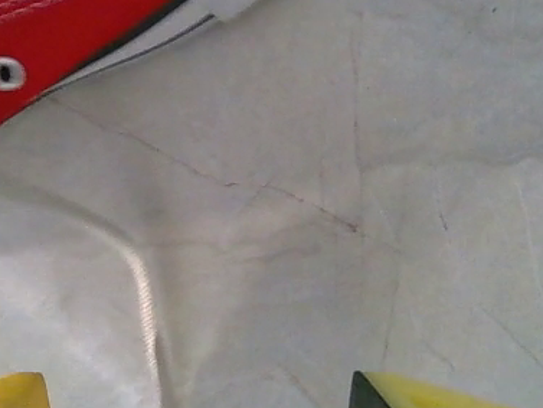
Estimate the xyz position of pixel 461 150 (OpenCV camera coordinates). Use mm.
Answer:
(49, -14, 157)

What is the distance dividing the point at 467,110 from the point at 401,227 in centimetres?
3.5

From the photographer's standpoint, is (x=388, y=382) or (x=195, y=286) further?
(x=195, y=286)

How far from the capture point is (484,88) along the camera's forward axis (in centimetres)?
15.5

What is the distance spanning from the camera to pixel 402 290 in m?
0.16

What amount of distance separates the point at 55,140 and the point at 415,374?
0.407 ft

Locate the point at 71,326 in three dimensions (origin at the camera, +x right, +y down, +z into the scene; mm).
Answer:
(-62, 38, 170)

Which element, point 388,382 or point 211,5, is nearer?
point 388,382

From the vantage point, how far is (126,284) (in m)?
0.17

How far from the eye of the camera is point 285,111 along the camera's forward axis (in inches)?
6.31

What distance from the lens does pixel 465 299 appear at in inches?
6.27

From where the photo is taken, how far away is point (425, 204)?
15.9cm

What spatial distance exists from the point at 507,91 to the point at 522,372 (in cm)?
7.3

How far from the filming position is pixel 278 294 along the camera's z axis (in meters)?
0.16

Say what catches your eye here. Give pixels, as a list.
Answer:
- loose lace (151, 319)

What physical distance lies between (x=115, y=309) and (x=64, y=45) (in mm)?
81

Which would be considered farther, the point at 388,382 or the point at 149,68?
the point at 149,68

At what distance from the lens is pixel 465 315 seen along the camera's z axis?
0.16 meters
